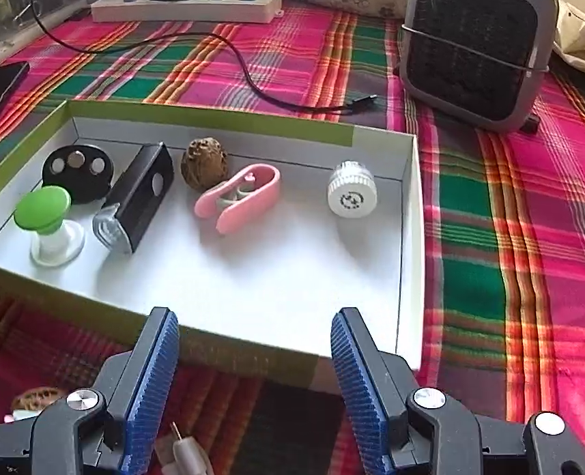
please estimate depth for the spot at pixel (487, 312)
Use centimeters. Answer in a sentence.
Relative to the camera, the spot at pixel (487, 312) sits at a depth of 19.8 cm.
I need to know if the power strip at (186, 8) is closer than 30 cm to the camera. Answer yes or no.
No.
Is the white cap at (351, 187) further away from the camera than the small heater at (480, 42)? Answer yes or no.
No.
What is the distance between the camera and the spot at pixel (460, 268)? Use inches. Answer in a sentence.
Looking through the camera, the spot at pixel (460, 268) is about 8.5 in away.
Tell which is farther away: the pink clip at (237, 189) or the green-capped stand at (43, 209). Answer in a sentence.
Between the pink clip at (237, 189) and the green-capped stand at (43, 209), the one lying at greater depth is the pink clip.
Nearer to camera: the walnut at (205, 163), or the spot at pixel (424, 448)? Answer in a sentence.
Checking the walnut at (205, 163) against the spot at pixel (424, 448), the one with less depth is the spot at pixel (424, 448).
